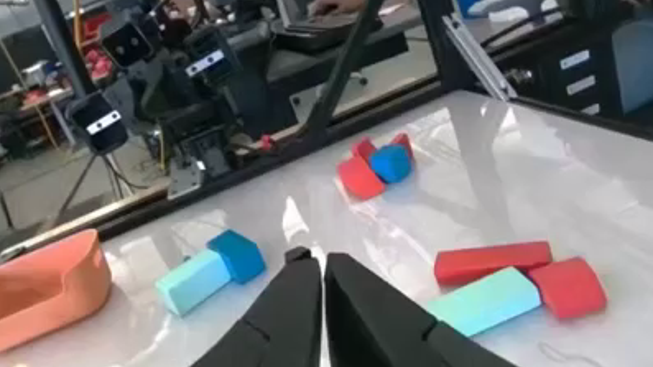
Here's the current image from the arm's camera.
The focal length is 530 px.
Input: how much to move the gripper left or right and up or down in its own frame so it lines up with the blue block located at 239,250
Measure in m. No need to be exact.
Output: left: 0.04 / down: 0.13
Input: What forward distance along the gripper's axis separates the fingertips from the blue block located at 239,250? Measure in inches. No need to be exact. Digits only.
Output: 11
